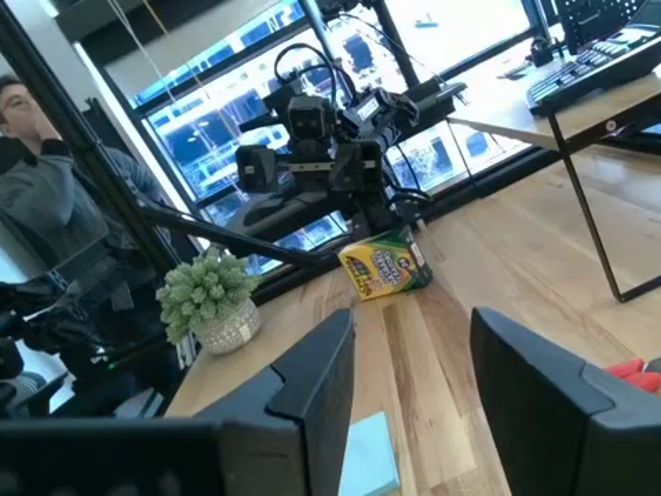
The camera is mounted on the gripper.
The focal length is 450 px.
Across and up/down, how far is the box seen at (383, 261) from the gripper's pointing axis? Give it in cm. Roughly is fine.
The gripper should go 1 centimetre left and 15 centimetres down.
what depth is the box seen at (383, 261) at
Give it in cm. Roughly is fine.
It's about 56 centimetres away.
